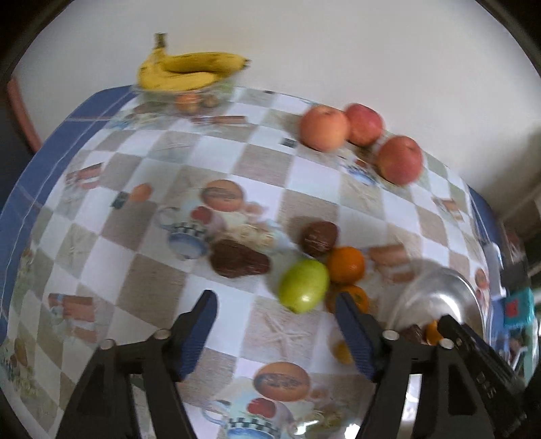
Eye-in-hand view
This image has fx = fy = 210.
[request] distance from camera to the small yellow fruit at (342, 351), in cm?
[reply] 16.3 cm
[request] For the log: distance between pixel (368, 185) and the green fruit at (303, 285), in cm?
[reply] 18.7 cm
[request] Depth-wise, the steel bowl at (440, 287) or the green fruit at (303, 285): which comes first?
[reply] the green fruit
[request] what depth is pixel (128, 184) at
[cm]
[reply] 21.6 cm
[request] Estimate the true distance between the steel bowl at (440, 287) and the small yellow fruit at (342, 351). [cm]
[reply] 16.9 cm
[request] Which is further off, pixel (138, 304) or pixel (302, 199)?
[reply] pixel (302, 199)
